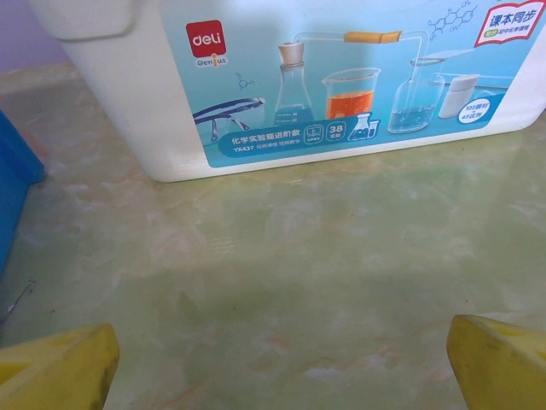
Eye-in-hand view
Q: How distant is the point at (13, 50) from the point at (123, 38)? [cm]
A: 33.8 centimetres
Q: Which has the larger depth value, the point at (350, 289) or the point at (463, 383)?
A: The point at (350, 289)
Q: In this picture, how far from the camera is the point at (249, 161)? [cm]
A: 21.3 centimetres
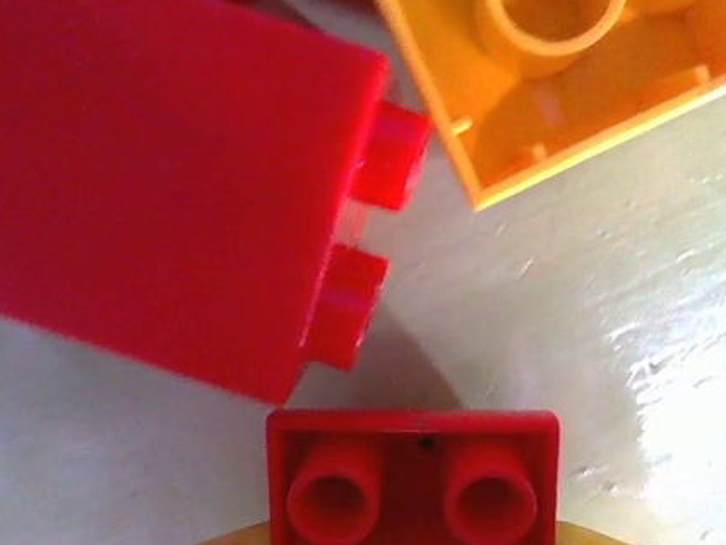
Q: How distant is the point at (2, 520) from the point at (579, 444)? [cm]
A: 8.5 centimetres
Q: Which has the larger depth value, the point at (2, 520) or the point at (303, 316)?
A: The point at (2, 520)
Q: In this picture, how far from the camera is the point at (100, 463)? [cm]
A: 9.7 centimetres
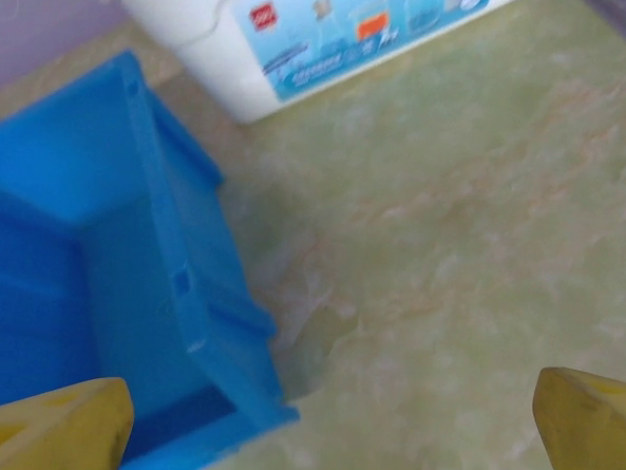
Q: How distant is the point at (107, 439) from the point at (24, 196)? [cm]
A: 29.8 centimetres
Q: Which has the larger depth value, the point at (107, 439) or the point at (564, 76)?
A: The point at (564, 76)
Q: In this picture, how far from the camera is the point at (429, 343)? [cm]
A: 25.3 centimetres
